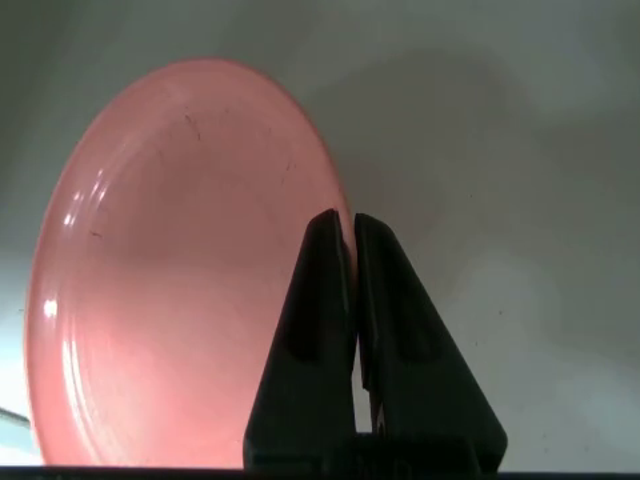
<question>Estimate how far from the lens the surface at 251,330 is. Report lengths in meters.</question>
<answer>0.151 m, roughly.</answer>
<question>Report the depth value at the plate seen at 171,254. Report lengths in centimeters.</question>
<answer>Close to 17.5 cm.</answer>
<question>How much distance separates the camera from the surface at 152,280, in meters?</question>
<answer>Depth: 0.179 m.</answer>
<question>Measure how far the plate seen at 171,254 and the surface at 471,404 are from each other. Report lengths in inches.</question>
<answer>~5.3 in</answer>
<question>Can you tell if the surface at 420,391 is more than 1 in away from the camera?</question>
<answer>Yes.</answer>
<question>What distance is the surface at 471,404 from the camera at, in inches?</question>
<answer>About 2.9 in from the camera.</answer>
